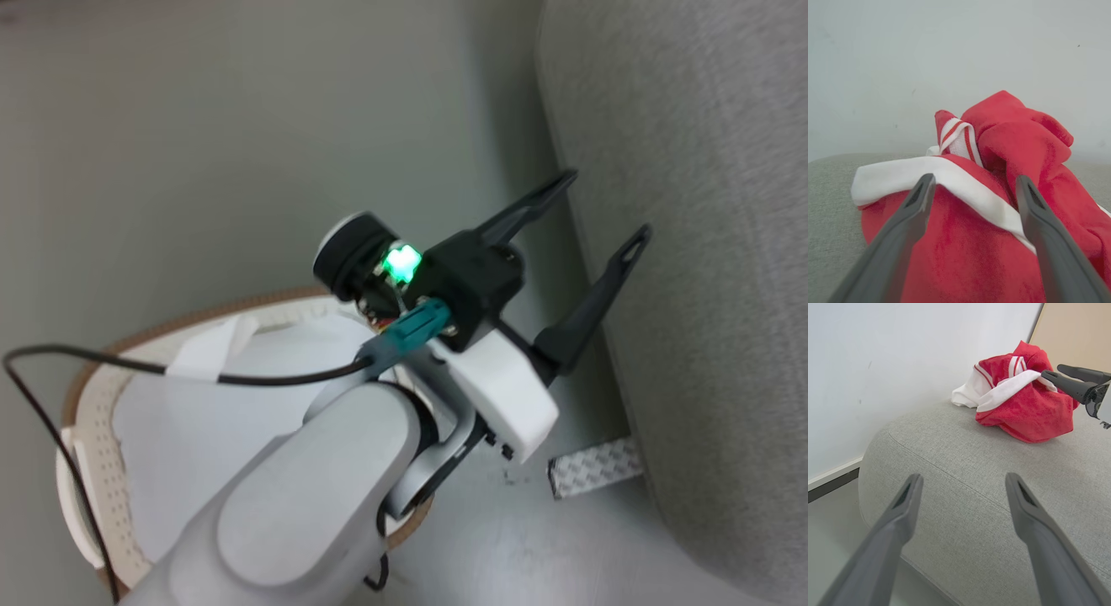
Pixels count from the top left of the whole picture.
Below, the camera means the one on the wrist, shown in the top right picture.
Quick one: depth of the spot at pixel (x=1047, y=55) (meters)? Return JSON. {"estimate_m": 0.462}
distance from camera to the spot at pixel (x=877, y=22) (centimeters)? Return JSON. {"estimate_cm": 38.1}
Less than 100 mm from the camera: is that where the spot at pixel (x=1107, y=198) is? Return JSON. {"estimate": false}
